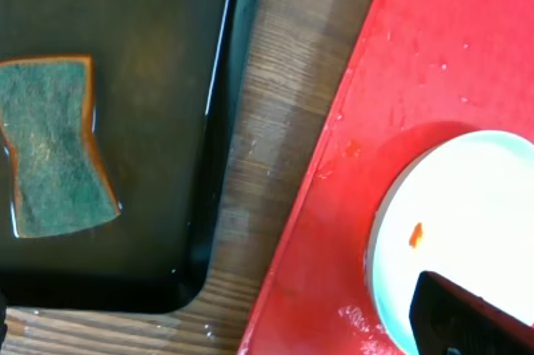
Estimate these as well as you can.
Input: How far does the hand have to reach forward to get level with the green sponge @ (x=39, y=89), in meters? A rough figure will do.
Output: approx. 0.13 m
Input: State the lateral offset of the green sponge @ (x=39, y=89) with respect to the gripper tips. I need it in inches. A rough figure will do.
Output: left by 3 in
